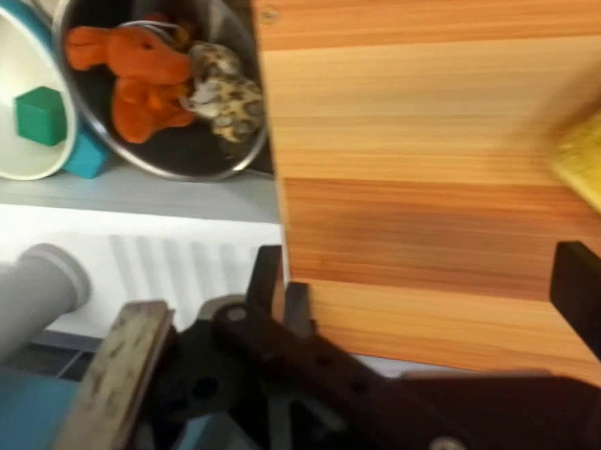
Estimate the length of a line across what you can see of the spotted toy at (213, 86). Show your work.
True span: about 6.0 cm
Edges: (188, 52), (250, 136)
Span in the image = sqrt((250 - 188)^2 + (136 - 52)^2) = 104 px
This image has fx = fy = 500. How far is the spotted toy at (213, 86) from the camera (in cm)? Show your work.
Depth = focal length * true span / span in the image = 500 * 6.0 / 104 = 28.8 cm
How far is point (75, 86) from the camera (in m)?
0.292
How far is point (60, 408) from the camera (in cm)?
25.8
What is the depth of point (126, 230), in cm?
29.1
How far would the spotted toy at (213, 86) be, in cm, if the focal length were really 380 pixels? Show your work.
Depth = focal length * true span / span in the image = 380 * 6.0 / 104 = 21.9 cm
